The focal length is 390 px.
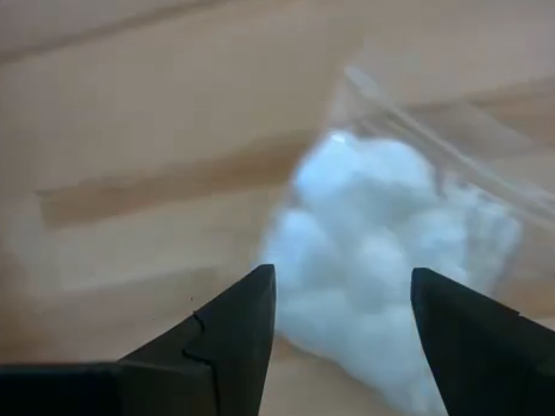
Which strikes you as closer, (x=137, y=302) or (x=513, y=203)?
(x=513, y=203)

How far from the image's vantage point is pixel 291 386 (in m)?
0.160

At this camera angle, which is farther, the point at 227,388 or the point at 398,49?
the point at 398,49

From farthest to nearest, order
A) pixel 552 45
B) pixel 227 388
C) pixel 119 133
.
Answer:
1. pixel 119 133
2. pixel 552 45
3. pixel 227 388

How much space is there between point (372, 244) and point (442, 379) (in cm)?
6.3

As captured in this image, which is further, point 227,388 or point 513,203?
point 513,203

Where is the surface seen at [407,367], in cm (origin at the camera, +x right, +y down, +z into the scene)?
(5.0, 6.1, 14.3)

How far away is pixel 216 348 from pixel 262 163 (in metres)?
0.099

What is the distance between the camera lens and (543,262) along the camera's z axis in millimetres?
134

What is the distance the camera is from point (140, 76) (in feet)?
0.528

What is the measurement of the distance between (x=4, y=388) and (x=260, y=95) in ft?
0.427

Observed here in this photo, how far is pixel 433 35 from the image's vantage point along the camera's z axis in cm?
13.5

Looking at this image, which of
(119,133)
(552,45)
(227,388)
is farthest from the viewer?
(119,133)

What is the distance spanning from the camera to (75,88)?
0.168m

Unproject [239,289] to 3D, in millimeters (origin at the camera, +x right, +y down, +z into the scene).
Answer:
(-9, 19, 89)

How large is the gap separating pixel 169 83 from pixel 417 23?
0.098m

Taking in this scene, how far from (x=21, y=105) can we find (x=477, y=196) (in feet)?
0.626

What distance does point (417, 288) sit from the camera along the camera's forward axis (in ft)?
0.321

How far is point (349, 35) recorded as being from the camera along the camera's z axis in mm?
141

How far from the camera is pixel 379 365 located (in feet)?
0.472

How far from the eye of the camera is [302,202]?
0.478ft

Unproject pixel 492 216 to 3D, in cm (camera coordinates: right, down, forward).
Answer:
(7.9, 0.3, 13.5)

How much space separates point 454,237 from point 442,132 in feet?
0.128
